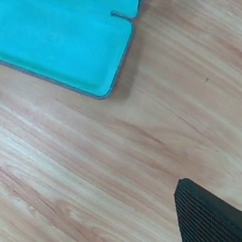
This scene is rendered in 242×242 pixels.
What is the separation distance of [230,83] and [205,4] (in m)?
0.065

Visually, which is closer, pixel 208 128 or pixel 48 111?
pixel 208 128

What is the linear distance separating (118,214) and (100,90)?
0.103m

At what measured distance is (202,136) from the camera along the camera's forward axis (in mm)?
316

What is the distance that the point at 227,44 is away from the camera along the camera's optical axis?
1.034 feet

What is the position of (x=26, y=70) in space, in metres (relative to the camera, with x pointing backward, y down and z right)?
(-0.327, -0.042, -0.080)

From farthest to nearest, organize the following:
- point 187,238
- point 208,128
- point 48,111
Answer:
point 48,111 > point 208,128 > point 187,238

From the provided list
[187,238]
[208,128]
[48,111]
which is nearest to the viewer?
[187,238]

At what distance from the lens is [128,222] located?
12.69 inches

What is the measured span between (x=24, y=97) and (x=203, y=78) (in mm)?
152

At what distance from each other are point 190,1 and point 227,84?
0.236 feet

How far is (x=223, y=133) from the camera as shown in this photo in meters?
0.313

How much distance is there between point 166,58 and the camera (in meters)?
0.323

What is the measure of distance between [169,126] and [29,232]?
0.153 meters

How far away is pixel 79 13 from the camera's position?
0.326 meters

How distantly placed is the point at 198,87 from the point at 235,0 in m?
0.072

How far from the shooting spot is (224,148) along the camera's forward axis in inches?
12.30

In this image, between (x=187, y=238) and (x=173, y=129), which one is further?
(x=173, y=129)

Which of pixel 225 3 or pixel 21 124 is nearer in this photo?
pixel 225 3

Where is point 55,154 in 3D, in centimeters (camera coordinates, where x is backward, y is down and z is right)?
(-33.4, 3.0, -5.7)

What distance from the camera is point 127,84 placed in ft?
1.073

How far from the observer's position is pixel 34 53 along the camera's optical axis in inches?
12.88

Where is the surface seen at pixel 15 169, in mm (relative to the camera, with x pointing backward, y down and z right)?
(-340, 43, -94)
